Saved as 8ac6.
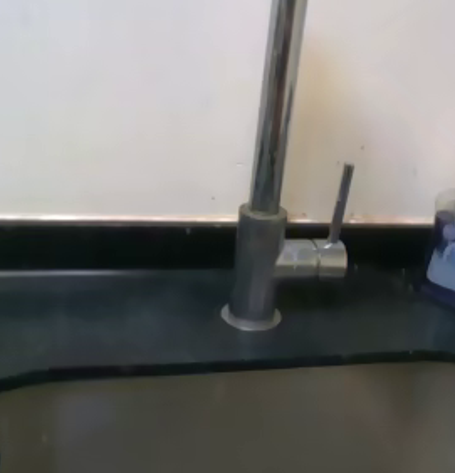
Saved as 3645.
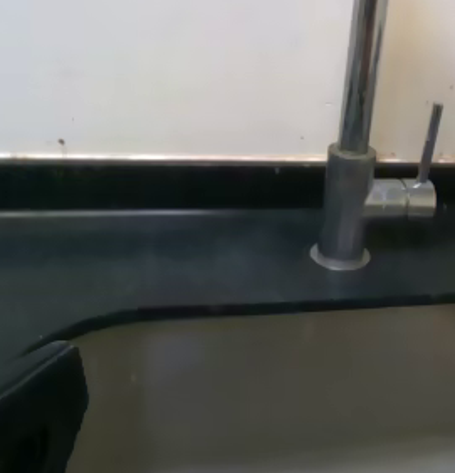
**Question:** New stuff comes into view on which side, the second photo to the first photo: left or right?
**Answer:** Right.

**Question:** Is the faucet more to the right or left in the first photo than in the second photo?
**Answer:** Left.

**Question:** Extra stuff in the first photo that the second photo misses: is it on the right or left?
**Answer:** Right.

